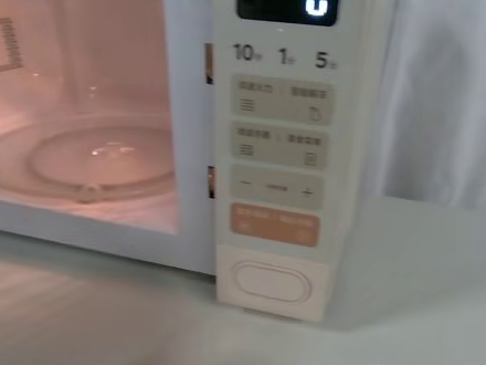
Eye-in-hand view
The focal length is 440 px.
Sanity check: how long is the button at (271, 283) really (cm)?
5.7
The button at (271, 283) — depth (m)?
0.309
